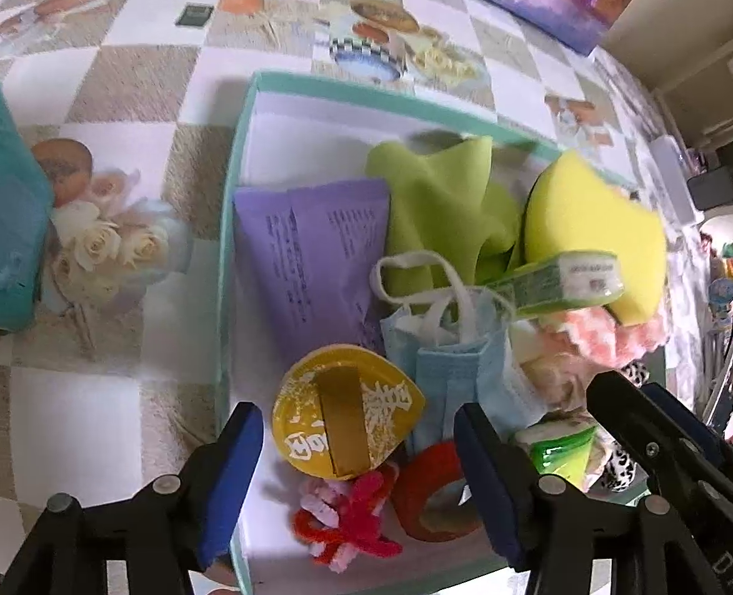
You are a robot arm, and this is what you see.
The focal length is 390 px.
Figure out whether the surface at (365, 574) or the surface at (520, 225) is nearer the camera. -> The surface at (365, 574).
What depth would a depth sensor at the camera report for the surface at (560, 197), in cm? -> 17.9 centimetres.
Determine whether the surface at (80, 342) is positioned farther from the camera than the surface at (210, 29). True or false? -> False.
Tell me the distance from the camera to the surface at (467, 427). [cm] -> 10.0 centimetres.
How far off is the surface at (262, 84) from whoever took this picture, in cm? -> 15.5 centimetres.
